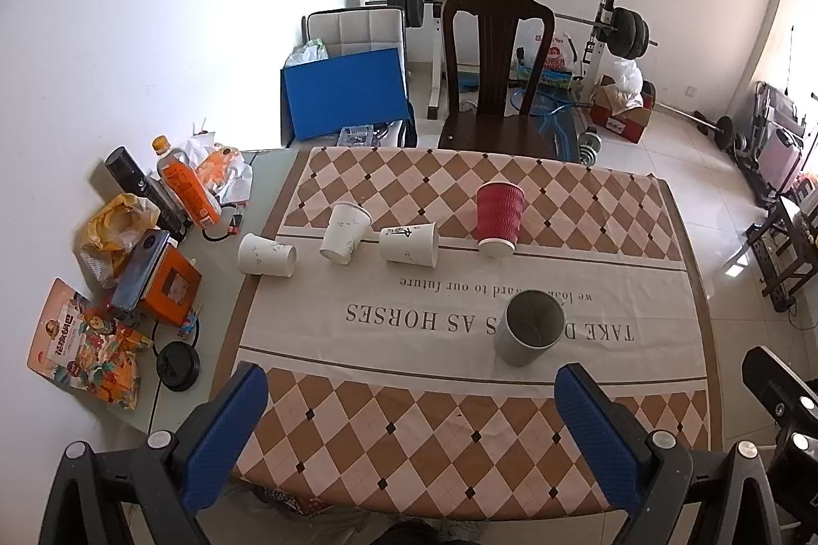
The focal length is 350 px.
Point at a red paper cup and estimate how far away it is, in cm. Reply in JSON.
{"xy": [499, 202], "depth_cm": 56.2}
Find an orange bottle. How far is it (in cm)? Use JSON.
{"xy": [174, 169], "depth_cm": 51.1}
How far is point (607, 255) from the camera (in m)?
0.586
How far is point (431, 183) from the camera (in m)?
0.692
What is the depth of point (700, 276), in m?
0.546
